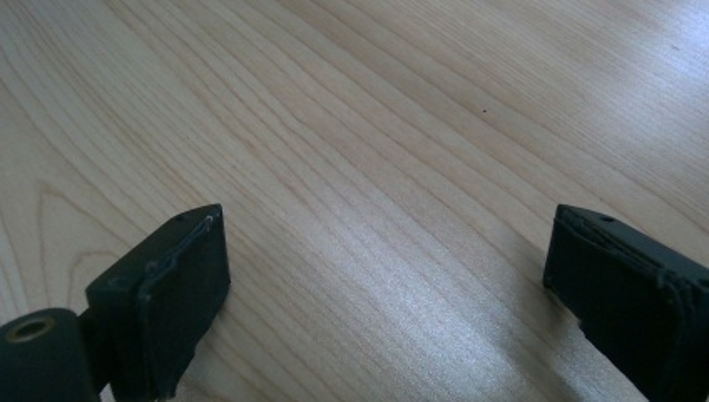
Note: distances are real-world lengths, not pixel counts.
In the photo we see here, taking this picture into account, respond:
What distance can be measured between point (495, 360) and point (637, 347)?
3.5cm

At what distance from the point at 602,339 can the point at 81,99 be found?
172mm

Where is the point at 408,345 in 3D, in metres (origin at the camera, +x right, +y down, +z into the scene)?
(0.014, 0.037, 0.093)

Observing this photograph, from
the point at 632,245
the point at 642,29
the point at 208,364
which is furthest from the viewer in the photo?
the point at 642,29

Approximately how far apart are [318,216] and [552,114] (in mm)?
89

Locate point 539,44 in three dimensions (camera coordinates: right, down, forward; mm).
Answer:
(74, -62, 143)

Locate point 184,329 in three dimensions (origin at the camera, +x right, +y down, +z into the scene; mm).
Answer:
(-32, 24, 68)

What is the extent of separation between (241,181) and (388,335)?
0.064 m

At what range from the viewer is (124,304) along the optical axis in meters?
0.055

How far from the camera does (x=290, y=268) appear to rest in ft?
0.334

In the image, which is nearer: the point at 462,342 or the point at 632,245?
the point at 632,245

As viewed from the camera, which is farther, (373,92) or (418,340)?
(373,92)

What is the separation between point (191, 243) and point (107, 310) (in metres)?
0.018

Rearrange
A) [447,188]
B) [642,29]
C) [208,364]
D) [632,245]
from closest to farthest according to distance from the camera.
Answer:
[632,245] < [208,364] < [447,188] < [642,29]

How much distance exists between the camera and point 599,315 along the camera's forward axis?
70 millimetres

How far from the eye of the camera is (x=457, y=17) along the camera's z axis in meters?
0.151

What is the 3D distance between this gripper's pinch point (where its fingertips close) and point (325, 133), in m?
0.036

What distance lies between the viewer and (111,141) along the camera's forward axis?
0.122 meters

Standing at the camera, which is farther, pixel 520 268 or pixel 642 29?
pixel 642 29

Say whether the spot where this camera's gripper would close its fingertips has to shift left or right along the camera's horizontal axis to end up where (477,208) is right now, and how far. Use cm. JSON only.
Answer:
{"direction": "right", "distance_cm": 2.9}

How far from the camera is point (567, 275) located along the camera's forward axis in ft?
0.258

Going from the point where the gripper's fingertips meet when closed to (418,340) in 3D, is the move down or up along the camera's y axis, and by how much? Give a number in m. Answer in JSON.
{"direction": "down", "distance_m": 0.029}

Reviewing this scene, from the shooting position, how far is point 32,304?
9.7 cm

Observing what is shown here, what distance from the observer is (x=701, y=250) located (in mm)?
104

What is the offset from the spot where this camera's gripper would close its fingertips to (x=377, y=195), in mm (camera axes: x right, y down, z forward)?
(-2, -8, 0)

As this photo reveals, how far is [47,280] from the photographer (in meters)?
0.100

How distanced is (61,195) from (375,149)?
0.329 ft
